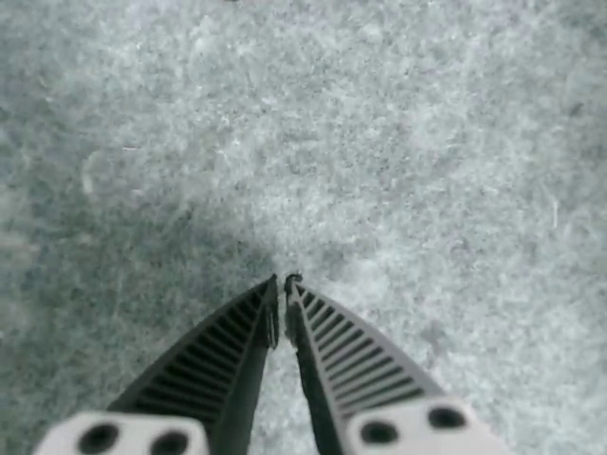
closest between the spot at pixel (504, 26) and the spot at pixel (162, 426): the spot at pixel (162, 426)
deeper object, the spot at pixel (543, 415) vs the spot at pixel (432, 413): the spot at pixel (543, 415)
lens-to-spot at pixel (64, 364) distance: 12.6 cm
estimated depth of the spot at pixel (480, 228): 13.8 cm
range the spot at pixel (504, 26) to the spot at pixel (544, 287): 8.7 cm
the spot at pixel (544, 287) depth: 13.8 cm
